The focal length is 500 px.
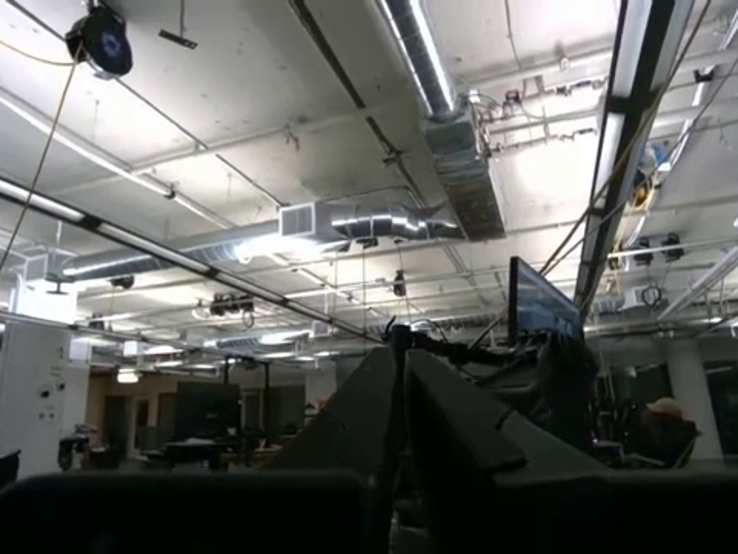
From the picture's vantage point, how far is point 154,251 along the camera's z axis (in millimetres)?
3620

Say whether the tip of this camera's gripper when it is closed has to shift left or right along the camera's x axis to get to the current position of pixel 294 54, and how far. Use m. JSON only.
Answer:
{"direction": "left", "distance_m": 0.366}

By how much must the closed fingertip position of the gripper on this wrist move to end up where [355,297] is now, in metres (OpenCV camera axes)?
(-0.142, 0.186, 4.802)

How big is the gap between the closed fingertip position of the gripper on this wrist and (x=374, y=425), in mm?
40

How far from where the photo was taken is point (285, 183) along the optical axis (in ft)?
11.126

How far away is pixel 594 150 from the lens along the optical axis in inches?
119.46

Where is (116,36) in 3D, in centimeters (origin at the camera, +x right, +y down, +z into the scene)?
(-107.7, -102.2, 207.7)

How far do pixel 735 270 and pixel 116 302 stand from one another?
5662mm

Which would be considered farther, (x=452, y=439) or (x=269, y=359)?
(x=269, y=359)

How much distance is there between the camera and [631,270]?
4.512m

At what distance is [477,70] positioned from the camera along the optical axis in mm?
2440

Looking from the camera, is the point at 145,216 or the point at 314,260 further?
the point at 314,260

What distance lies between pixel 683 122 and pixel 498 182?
1.065m

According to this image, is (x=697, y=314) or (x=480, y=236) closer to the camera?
(x=480, y=236)

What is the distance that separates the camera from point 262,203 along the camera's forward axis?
3605 millimetres

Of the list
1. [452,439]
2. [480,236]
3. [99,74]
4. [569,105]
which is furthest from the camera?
[480,236]

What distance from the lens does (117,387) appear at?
460.5 centimetres

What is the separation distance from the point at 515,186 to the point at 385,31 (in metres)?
1.537

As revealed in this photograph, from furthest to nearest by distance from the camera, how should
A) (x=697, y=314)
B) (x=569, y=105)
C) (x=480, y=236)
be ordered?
1. (x=697, y=314)
2. (x=480, y=236)
3. (x=569, y=105)

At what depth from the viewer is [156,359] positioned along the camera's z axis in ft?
15.347

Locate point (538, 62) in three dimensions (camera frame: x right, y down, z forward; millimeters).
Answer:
(811, -1026, 2405)

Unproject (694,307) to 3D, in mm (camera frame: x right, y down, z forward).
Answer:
(2910, 271, 4510)

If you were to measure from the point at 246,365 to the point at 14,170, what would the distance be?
2473mm

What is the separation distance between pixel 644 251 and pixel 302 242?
2886mm

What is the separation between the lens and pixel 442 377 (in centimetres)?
9.0

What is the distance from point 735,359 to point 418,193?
314.1cm

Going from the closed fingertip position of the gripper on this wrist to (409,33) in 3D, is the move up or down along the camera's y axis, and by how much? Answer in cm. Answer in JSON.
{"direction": "up", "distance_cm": 92.8}
